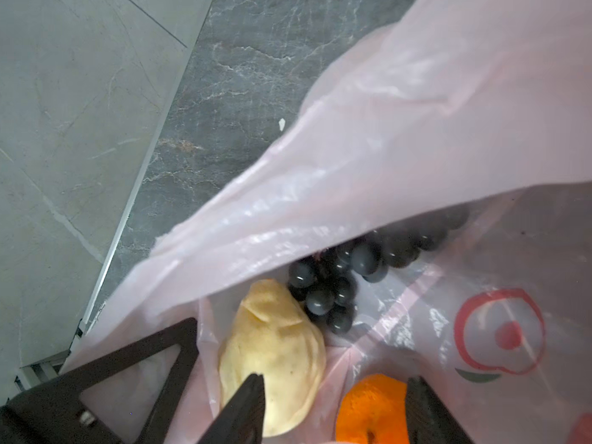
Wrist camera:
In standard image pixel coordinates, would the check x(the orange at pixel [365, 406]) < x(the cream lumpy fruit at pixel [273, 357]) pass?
No

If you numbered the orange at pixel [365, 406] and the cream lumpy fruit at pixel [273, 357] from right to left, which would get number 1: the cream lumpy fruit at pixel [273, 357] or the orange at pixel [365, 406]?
The orange

